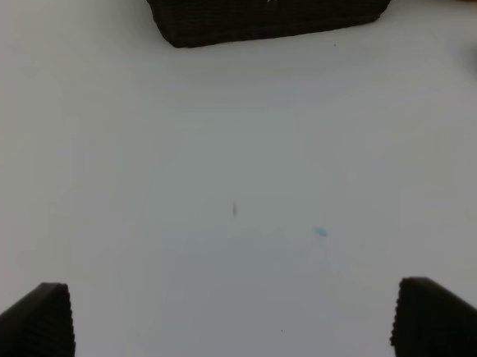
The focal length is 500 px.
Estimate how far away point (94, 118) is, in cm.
47.4
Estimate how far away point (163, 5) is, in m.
0.468
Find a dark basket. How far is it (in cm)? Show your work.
Pixel: (263, 12)
Edges: (152, 11), (382, 11)
Size in pixels = 382 - 152 = 230 px
Real size ≈ 24.6 cm
Distance = focal length × real size / size in pixels = 500 × 24.6 / 230 = 53.5 cm
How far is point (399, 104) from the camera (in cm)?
48.6
